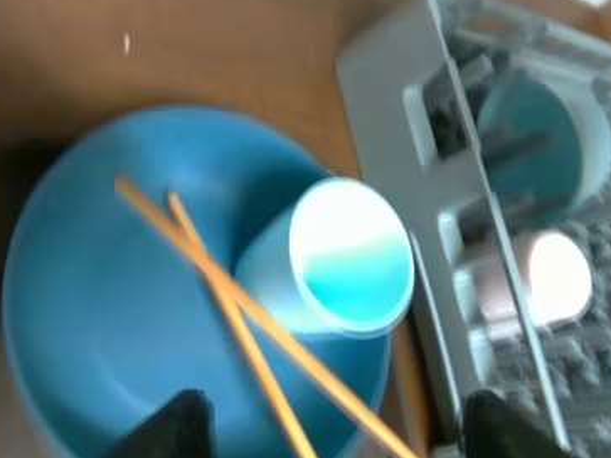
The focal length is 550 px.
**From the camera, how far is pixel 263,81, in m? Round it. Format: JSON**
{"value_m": 0.39}

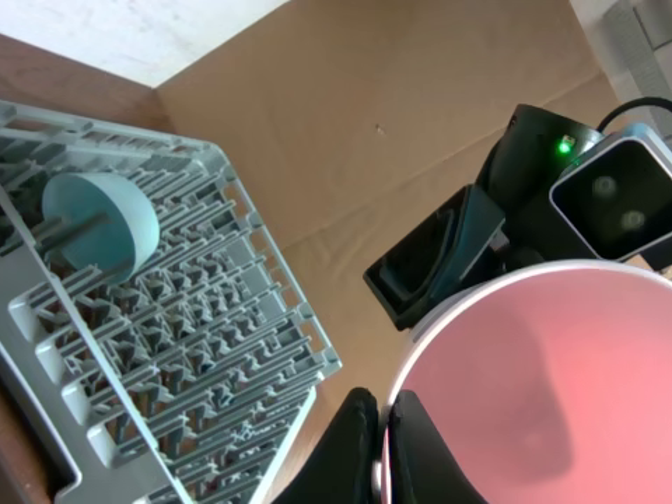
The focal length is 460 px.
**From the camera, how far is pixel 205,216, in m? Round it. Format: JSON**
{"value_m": 0.77}

